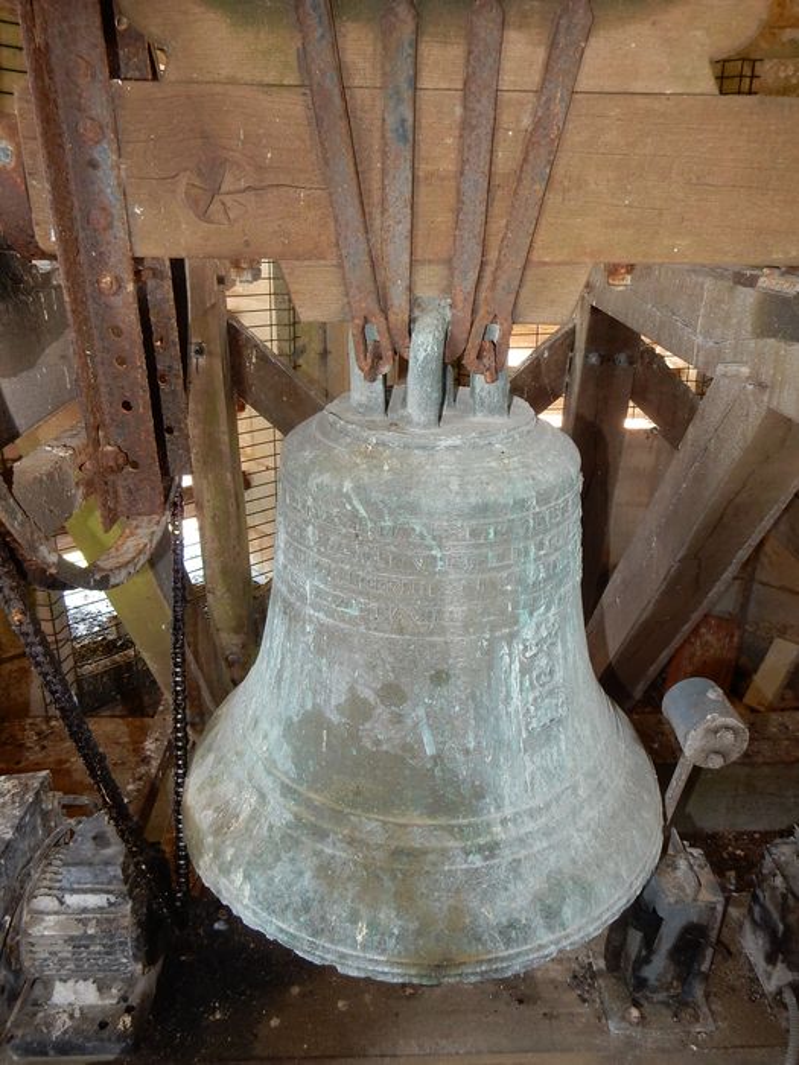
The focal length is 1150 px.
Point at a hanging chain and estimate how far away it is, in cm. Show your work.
Pixel: (178, 702)
Edges: (178, 489), (181, 912)
Apparent span = sqrt((181 - 178)**2 + (912 - 489)**2) = 423 px
True span ~ 67.7 cm
Depth = focal length * true span / apparent span = 1150 * 67.7 / 423 = 184.1 cm
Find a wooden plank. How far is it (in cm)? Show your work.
Pixel: (218, 473)
Edges: (200, 260), (236, 680)
Apparent span = sqrt((236 - 200)**2 + (680 - 260)**2) = 422 px
True span ~ 105.3 cm
Depth = focal length * true span / apparent span = 1150 * 105.3 / 422 = 287.0 cm
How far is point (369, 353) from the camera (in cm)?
140.9
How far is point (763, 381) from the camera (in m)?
2.126
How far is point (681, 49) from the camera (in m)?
1.341
